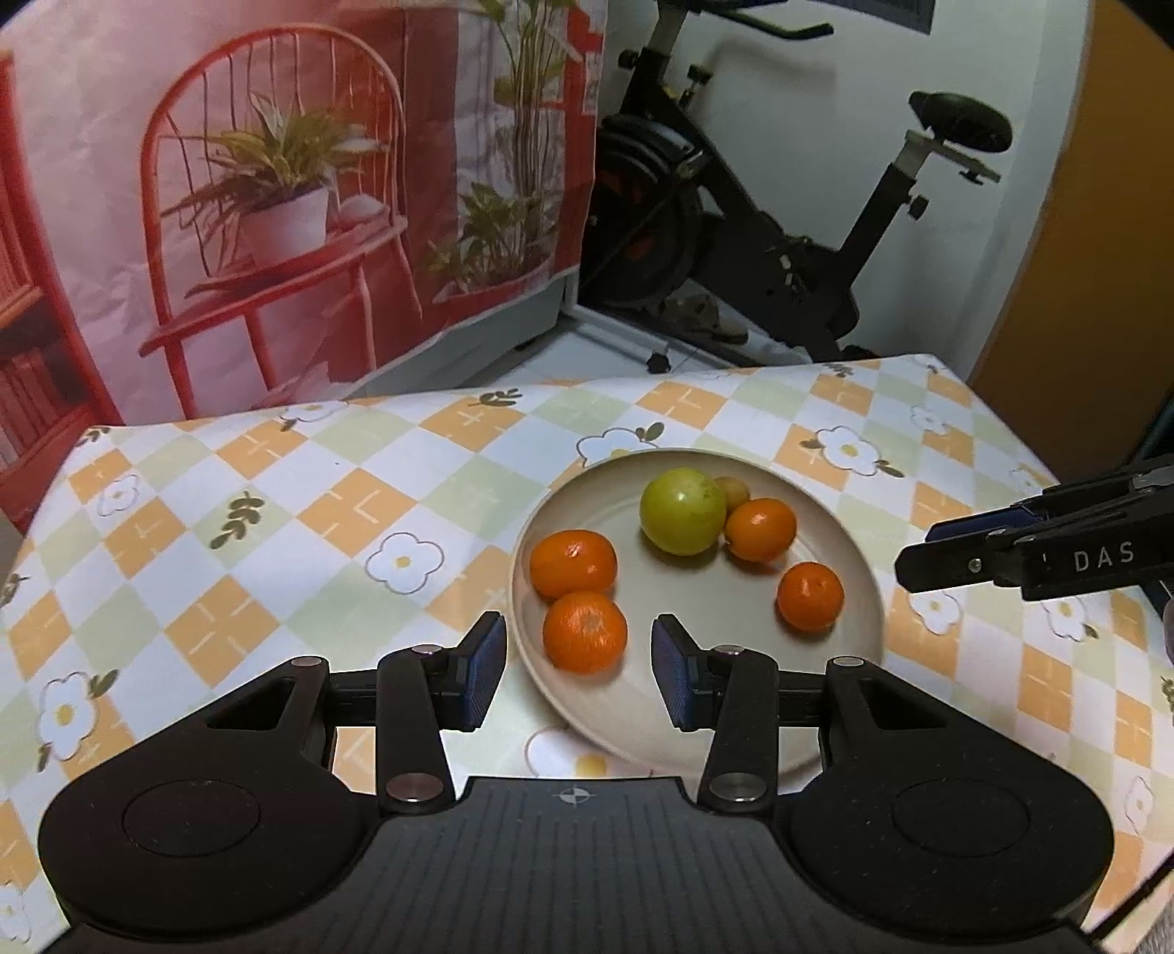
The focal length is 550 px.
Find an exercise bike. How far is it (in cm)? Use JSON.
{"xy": [650, 236], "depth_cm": 118.3}
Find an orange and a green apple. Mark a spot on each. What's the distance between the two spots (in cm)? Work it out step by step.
Orange: at (585, 627), depth: about 23.7 cm
Green apple: at (682, 505), depth: about 27.8 cm
Difference in the image plane: about 7.3 cm
Depth difference = 27.8 - 23.7 = 4.1 cm
Total distance = sqrt(difference in the image plane^2 + depth difference^2) = sqrt(7.3^2 + 4.1^2) = 8.4 cm
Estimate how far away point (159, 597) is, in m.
0.252
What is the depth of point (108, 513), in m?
0.289
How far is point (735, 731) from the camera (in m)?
0.075
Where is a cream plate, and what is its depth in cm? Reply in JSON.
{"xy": [723, 601], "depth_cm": 28.4}
